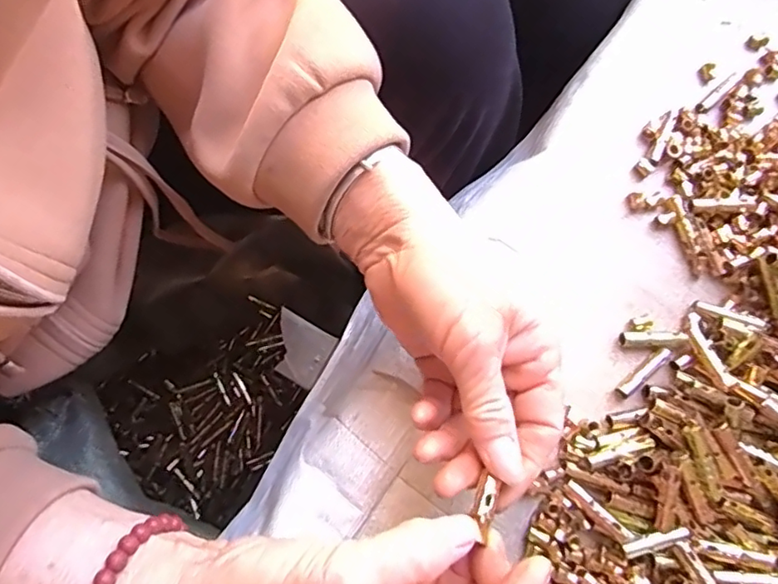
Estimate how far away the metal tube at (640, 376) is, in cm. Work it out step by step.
Edges: (619, 396), (669, 349)
Real size ≈ 4.0 cm
Size in the image = √((669 - 619)² + (396 - 349)²) = 69 px
Focal length ≈ 570 px
Depth = focal length · real size / size in the image = 570 · 4.0 / 69 = 33.0 cm
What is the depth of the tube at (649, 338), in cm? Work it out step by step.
Edges: (618, 340), (688, 339)
Real size ≈ 4.2 cm
Size in the image = √((688 - 618)² + (340 - 339)²) = 70 px
Depth = focal length · real size / size in the image = 570 · 4.2 / 70 = 34.2 cm
